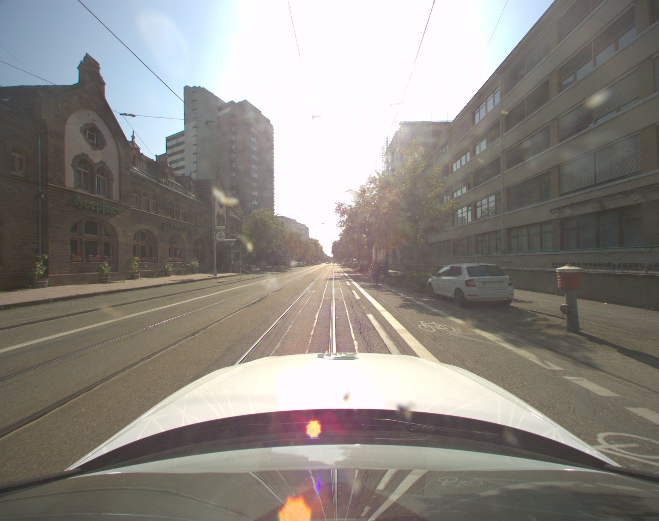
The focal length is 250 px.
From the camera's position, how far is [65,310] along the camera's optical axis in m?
8.41

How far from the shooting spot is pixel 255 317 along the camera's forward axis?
22.2 feet

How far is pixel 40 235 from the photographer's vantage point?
12624 mm

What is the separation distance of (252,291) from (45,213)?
1130cm

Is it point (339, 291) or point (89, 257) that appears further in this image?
point (89, 257)

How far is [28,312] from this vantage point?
26.3 ft

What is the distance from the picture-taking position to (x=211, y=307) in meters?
8.46

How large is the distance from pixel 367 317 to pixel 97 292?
12.9m

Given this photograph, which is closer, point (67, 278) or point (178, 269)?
point (67, 278)

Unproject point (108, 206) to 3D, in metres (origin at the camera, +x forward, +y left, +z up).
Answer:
(16.13, 14.76, 3.41)

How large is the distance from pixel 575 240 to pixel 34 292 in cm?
3290

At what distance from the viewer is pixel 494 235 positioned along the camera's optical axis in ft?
92.5

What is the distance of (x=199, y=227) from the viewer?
27690 mm

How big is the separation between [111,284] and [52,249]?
3.05m

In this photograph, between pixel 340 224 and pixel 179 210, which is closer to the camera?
pixel 179 210

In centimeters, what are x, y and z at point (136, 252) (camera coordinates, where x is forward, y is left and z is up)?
(1920, 1540, 53)

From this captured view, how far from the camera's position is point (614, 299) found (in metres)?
7.83

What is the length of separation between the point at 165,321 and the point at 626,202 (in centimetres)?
2442

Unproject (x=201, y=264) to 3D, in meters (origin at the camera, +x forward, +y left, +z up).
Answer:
(28.19, 15.10, -0.60)

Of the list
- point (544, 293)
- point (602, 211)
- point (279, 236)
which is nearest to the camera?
point (544, 293)

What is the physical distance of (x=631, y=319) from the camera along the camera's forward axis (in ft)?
19.5

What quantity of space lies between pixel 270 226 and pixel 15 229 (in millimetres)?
28660

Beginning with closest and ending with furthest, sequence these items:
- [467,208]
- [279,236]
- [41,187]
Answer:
[41,187] → [467,208] → [279,236]
